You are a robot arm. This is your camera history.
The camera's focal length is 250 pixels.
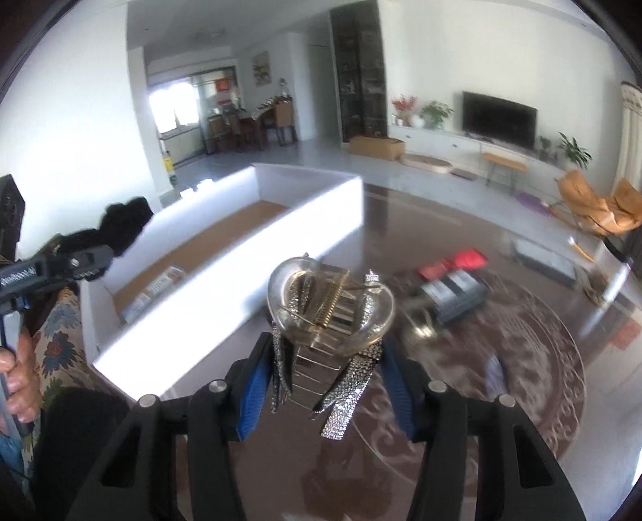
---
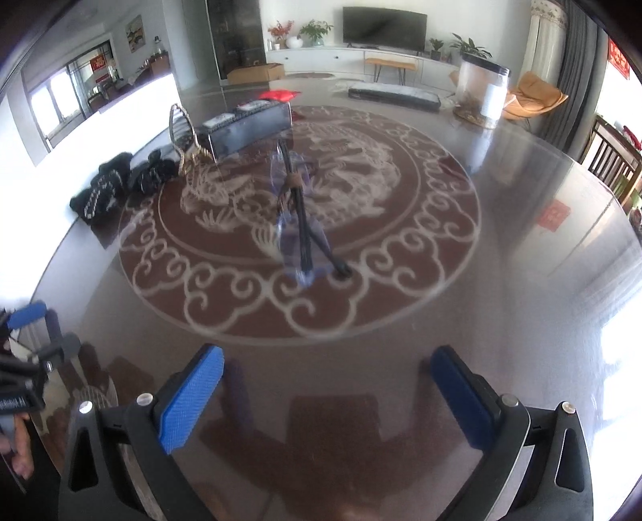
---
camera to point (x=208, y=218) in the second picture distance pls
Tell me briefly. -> Estimated at 17.3 cm.
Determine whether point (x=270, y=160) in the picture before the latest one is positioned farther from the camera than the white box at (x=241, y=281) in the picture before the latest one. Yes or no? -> Yes.
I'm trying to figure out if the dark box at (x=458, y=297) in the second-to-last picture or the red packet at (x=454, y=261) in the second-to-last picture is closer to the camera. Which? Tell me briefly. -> The dark box is closest.
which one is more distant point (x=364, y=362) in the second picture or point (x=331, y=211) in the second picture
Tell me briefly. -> Farther: point (x=331, y=211) in the second picture
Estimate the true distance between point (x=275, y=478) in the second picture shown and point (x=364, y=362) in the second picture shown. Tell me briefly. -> About 7.3 cm.
